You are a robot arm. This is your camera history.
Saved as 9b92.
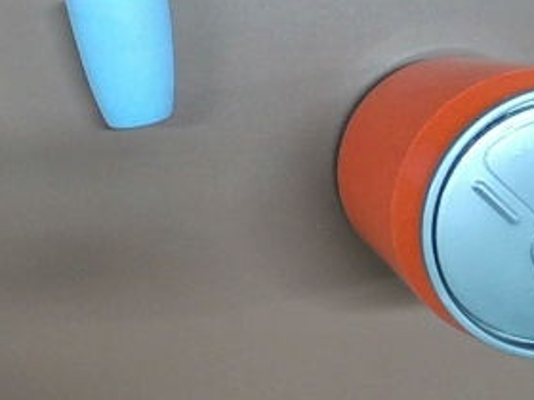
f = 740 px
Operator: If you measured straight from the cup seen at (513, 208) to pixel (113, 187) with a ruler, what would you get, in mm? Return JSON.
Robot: {"estimate_mm": 323}
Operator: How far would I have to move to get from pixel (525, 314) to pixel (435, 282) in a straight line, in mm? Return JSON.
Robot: {"estimate_mm": 59}
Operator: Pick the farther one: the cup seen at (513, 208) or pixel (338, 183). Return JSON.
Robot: {"estimate": "pixel (338, 183)"}
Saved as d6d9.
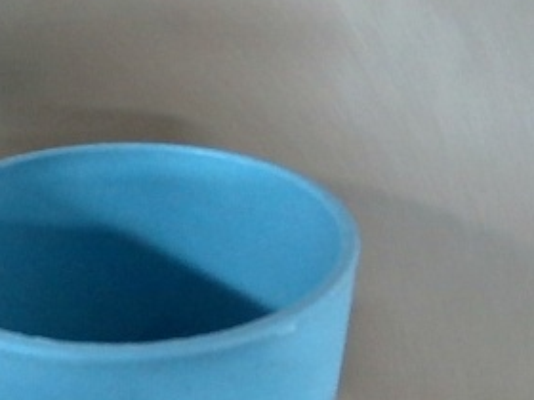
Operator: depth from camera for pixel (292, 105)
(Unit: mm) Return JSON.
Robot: {"estimate_mm": 195}
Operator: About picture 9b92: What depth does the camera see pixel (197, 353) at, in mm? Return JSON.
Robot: {"estimate_mm": 658}
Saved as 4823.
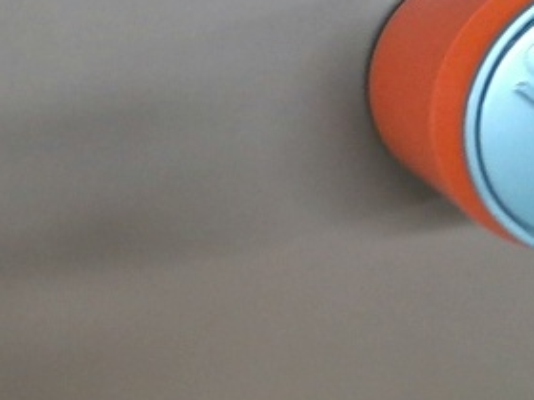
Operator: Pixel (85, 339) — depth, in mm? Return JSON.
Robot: {"estimate_mm": 658}
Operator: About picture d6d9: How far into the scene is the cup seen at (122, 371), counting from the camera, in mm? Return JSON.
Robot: {"estimate_mm": 98}
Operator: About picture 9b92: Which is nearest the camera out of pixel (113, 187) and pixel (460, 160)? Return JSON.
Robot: {"estimate": "pixel (460, 160)"}
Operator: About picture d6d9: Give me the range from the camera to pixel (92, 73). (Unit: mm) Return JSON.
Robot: {"estimate_mm": 192}
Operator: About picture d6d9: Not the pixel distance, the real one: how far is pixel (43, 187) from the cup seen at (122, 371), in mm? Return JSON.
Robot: {"estimate_mm": 68}
